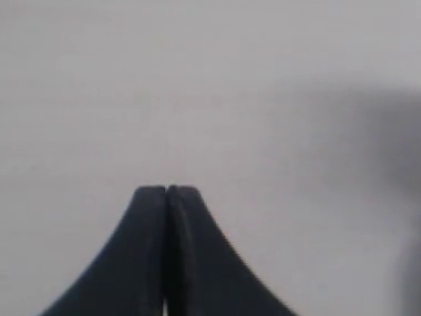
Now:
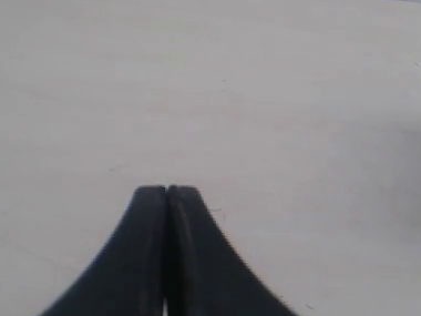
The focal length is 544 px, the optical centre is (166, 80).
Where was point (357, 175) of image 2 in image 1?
[273, 144]
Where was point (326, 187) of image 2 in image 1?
[244, 160]
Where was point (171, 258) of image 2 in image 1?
on the gripper
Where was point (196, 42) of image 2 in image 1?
[110, 31]
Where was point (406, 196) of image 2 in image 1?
[318, 158]
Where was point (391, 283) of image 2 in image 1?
[309, 242]
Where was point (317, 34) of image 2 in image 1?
[229, 12]
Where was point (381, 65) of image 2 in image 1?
[291, 36]
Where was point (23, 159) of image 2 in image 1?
out of view
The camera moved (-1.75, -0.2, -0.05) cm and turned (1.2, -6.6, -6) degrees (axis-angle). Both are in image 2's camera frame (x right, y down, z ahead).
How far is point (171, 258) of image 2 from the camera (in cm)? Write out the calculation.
Same point in image 1: it moves with the camera, so can't triangulate
Estimated depth ≈ 9.6 cm
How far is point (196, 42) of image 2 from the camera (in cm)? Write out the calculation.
Same point in image 1: (110, 31)
Lens distortion: small
Without the rotation = (110, 31) rotated by (-1.2, 6.6, 6) degrees = (178, 40)
Disparity in x = 178 - 196 = -18 px
Pixels from centre = 178 - 166 = 12 px
Depth = (focal length · move right - pixels from centre · move ahead) / disparity = (544 · (-1.75) - 12 · (-0.05)) / (-18) = (-952 - (-0.6)) / (-18) = -951.4 / (-18) = 52.9 cm
